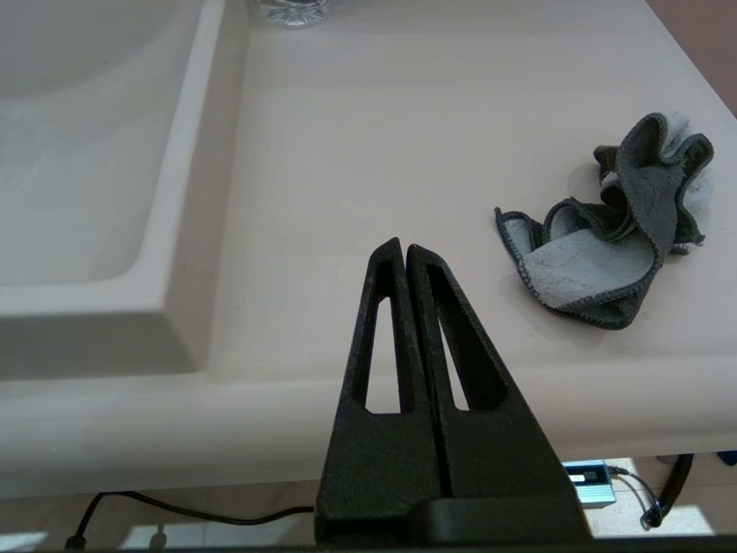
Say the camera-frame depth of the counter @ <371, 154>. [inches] 13.5 inches
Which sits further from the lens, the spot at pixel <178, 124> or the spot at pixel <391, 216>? the spot at pixel <391, 216>
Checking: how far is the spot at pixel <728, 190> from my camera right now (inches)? 13.1 inches
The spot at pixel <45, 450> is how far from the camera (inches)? 8.7 inches
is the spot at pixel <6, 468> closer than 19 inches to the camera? yep
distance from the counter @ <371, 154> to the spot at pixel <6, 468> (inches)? 10.5 inches
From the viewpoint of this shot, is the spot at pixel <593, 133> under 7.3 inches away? nope
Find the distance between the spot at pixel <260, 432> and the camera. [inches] 9.1 inches
